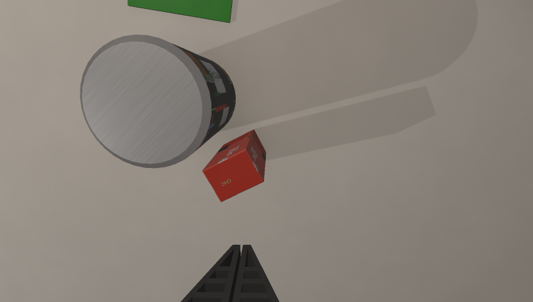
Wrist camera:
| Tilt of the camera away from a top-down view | 14° |
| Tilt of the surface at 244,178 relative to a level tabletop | 0° |
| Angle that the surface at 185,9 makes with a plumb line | 90° |
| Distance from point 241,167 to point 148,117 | 66 mm |
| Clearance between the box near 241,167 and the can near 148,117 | 14 mm |
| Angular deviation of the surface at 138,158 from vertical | 90° |
